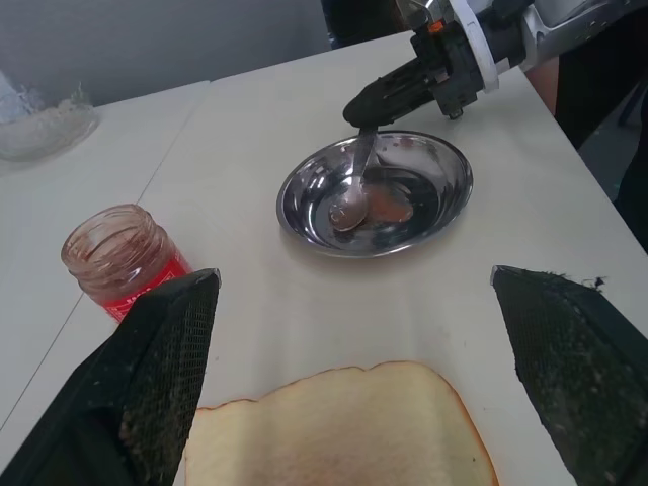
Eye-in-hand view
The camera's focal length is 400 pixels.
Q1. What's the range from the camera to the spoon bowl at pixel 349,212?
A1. About 304 mm.

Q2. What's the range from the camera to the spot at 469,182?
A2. About 261 mm.

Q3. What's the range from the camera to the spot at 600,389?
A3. About 64 mm.

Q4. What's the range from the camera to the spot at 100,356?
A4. About 62 mm.

